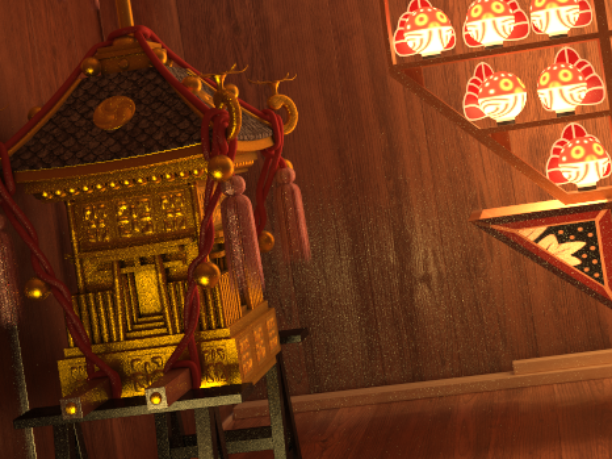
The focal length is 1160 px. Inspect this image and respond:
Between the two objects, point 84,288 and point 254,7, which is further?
point 254,7

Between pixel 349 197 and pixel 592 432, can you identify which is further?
pixel 349 197

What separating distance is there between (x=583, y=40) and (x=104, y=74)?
4.66 ft

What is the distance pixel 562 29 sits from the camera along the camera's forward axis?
128 inches

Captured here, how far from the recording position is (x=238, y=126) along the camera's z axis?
2226mm

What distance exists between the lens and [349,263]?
4.03 meters

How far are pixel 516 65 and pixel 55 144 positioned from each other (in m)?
1.96

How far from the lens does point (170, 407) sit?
224 cm

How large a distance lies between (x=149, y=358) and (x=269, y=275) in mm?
1700

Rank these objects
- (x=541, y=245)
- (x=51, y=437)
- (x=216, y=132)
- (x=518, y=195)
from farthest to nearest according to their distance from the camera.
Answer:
(x=518, y=195)
(x=541, y=245)
(x=51, y=437)
(x=216, y=132)

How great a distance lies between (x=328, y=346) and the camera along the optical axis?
4.08 m

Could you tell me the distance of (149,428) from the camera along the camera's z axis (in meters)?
3.26

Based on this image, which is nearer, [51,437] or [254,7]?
[51,437]

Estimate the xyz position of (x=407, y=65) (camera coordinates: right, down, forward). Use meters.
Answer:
(0.29, -0.47, 3.31)

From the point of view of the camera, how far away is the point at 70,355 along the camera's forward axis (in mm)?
2449

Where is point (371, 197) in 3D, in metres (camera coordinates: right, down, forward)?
(0.22, -0.11, 4.00)

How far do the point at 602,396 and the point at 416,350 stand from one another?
2.30 ft

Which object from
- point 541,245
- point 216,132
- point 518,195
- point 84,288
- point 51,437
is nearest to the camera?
point 216,132

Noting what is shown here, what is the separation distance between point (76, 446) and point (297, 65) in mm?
1973

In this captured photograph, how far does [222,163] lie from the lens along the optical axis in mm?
2221

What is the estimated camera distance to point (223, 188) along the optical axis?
2.26 m

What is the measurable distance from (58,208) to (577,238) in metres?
1.37

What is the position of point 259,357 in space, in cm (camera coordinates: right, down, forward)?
(-10, 27, 253)
